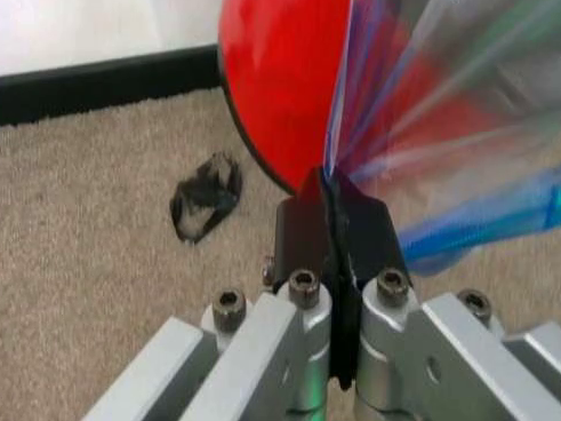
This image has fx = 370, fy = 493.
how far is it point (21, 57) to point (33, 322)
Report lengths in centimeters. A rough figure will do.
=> 20 cm
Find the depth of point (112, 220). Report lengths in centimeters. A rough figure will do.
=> 40 cm
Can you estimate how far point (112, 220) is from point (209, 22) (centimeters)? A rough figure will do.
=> 20 cm
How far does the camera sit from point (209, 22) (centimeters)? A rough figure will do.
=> 42 cm
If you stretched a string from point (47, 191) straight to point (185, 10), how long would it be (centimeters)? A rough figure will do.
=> 21 cm
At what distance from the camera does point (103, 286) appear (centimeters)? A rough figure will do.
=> 37 cm
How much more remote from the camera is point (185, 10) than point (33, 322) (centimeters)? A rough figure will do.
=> 6 cm
